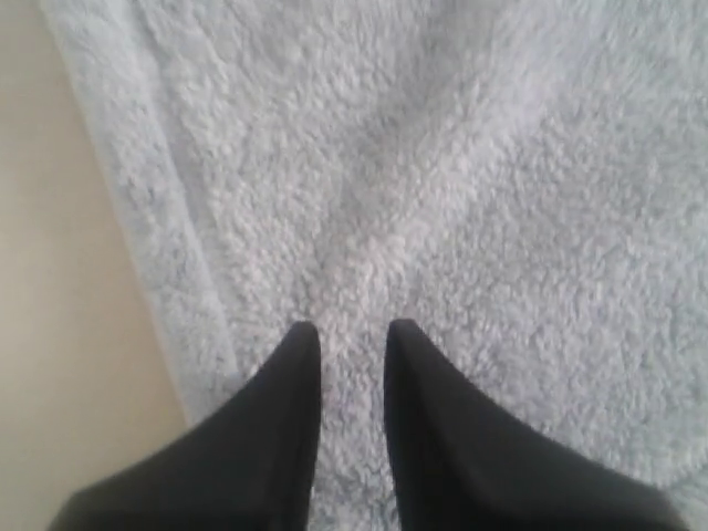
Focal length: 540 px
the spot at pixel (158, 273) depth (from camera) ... 15.0 cm
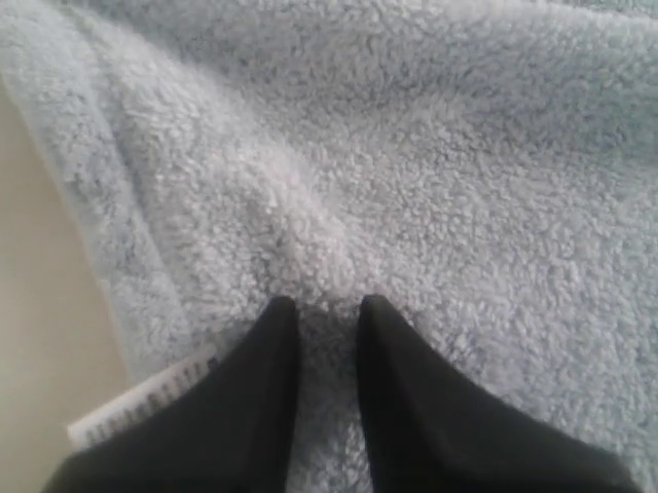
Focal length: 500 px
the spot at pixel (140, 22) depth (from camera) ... 14.7 cm
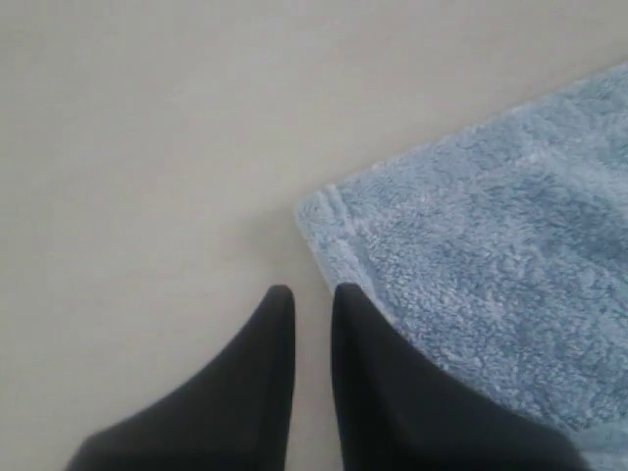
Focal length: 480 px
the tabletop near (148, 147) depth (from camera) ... 22.8 cm
